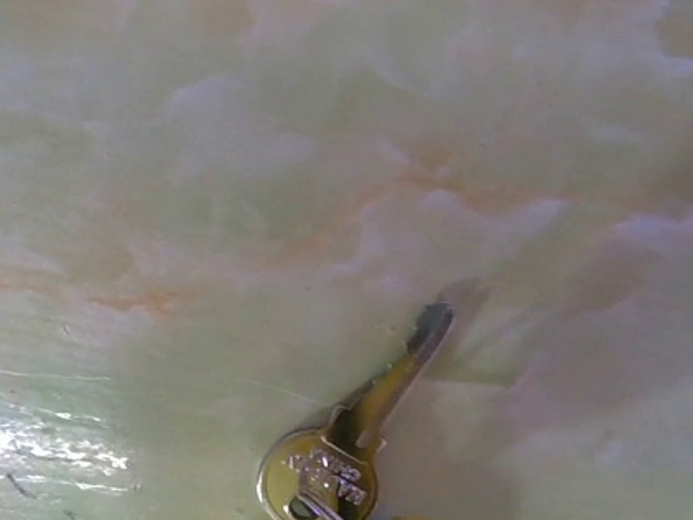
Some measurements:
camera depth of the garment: Garment not found
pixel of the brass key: x=346, y=455
